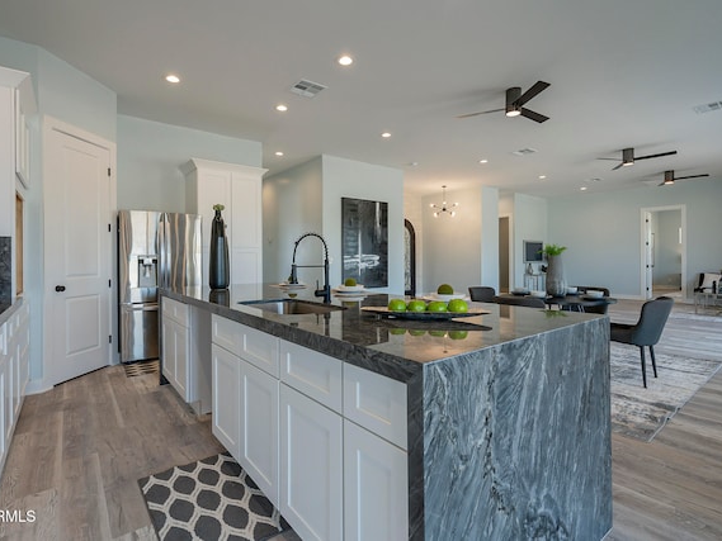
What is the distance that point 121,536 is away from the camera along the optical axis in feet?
5.08

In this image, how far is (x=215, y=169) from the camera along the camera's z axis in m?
4.80

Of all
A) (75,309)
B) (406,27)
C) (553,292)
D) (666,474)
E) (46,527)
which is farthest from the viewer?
(553,292)

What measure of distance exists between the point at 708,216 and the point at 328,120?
30.5 ft

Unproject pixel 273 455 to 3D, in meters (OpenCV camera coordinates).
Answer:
(-0.35, 0.74, 1.55)

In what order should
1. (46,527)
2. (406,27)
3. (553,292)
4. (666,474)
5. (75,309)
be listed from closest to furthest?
(46,527) < (666,474) < (406,27) < (75,309) < (553,292)

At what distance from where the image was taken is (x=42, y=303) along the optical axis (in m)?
3.27

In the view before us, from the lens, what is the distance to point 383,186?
735 cm

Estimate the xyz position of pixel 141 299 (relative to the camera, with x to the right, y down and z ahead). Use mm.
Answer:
(-2350, 310, 4074)

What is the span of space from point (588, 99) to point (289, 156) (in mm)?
4223

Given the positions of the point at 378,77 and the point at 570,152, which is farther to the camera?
the point at 570,152

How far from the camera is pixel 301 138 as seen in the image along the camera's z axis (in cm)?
551

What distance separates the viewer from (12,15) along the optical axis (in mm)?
2756

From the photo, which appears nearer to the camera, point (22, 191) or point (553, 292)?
point (22, 191)

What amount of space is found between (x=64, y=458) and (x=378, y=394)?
218 cm

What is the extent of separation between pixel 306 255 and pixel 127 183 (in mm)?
3060

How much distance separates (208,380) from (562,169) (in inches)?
296

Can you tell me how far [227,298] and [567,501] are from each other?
77.1 inches

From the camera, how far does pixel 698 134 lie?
554cm

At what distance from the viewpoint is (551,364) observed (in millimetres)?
1295

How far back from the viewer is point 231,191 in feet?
16.4

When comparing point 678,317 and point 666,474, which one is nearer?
point 666,474

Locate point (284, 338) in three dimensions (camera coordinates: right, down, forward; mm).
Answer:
(-287, 256, 1446)
